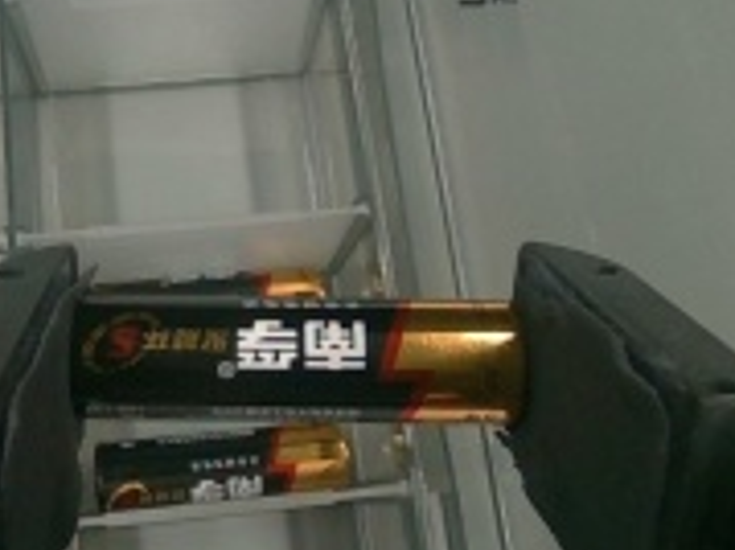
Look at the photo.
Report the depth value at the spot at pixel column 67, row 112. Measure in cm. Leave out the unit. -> 19.6
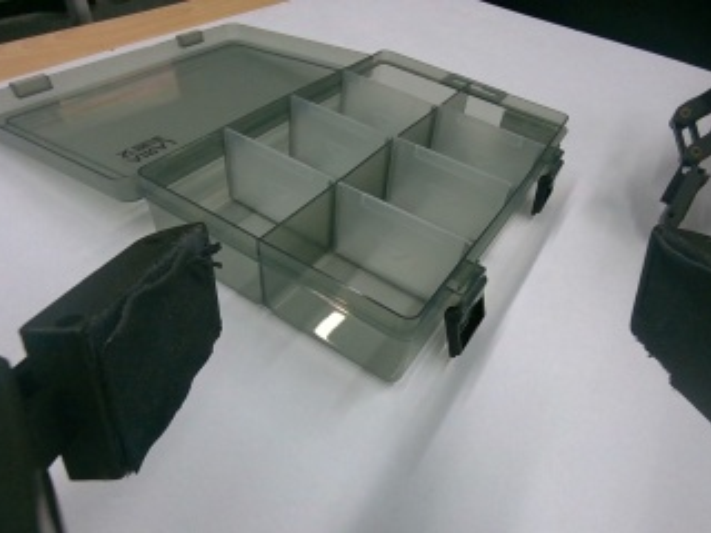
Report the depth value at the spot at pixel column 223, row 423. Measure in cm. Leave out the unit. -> 17.0
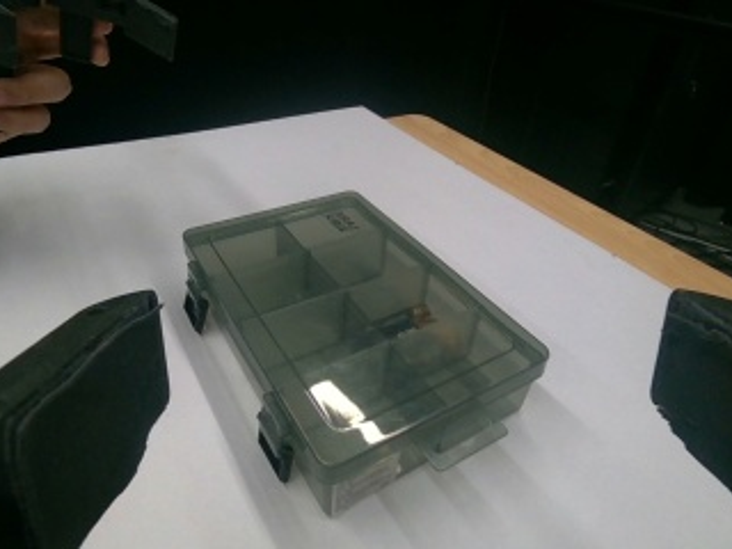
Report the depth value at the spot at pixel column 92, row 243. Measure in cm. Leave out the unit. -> 38.3
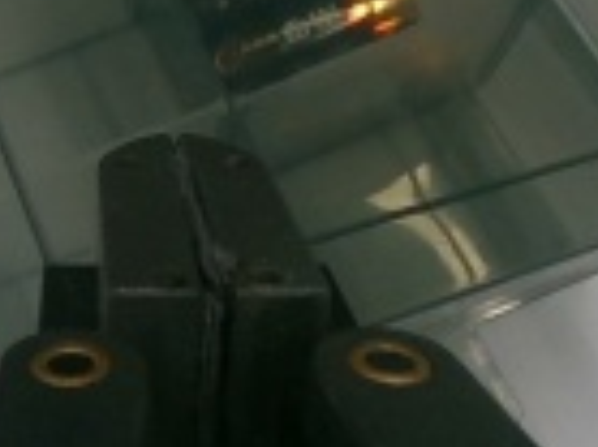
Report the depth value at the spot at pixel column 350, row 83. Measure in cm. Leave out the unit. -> 22.0
